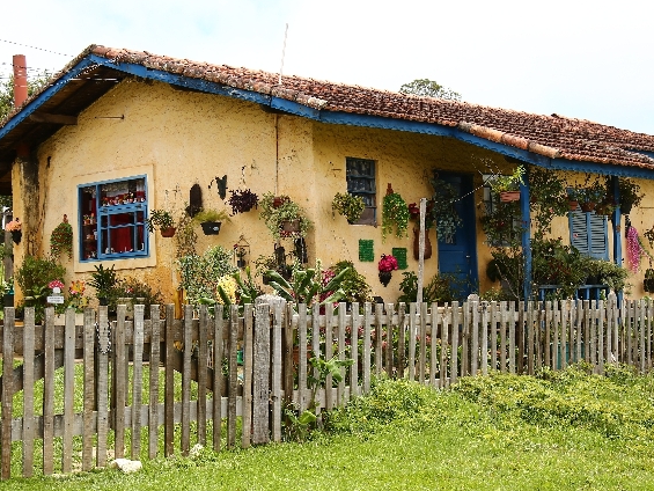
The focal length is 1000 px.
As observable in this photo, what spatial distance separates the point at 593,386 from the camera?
396 inches

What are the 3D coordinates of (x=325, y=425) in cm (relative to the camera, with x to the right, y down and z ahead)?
(-1, 143, 795)

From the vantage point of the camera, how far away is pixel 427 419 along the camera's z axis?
783 centimetres

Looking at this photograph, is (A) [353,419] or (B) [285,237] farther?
(B) [285,237]

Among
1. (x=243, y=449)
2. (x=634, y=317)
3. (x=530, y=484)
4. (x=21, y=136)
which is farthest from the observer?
(x=21, y=136)

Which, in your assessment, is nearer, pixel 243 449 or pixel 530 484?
pixel 530 484

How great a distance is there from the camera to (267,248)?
12624 millimetres

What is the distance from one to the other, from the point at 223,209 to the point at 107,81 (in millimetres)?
2808

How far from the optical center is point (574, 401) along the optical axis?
853cm

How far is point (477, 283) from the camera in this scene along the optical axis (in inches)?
574

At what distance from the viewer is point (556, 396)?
28.5ft

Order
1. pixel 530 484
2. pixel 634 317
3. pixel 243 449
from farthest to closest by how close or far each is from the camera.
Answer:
pixel 634 317
pixel 243 449
pixel 530 484

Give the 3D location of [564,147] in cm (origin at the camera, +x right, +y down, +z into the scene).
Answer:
(316, -131, 1345)

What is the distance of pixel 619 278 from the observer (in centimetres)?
1436

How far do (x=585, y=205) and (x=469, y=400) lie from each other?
20.3 feet

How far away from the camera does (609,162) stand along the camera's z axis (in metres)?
13.0

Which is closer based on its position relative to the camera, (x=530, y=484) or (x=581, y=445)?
(x=530, y=484)

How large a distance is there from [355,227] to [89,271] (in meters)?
4.31

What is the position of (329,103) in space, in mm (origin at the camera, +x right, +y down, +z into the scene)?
(25, -1632, 11432)

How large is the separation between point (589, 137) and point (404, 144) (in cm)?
469

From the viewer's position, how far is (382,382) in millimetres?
8487

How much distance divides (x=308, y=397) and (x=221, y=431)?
3.01ft

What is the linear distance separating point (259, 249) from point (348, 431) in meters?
5.20
